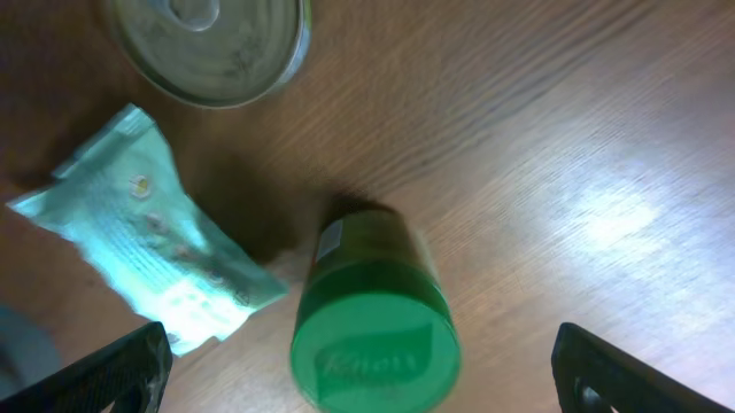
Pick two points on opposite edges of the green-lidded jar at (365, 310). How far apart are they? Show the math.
Physical size ≈ 5.8 cm
Opposite edges: (298, 310), (449, 310)
Size in the image = 449 - 298 = 151 px
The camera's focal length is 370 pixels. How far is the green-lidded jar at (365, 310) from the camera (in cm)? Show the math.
Depth = focal length × physical size / size in the image = 370 × 5.8 / 151 = 14.2 cm
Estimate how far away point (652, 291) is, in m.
0.229
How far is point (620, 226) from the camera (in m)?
0.213
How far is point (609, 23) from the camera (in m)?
0.175
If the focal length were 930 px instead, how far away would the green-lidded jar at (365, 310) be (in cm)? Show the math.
Depth = focal length × physical size / size in the image = 930 × 5.8 / 151 = 35.7 cm
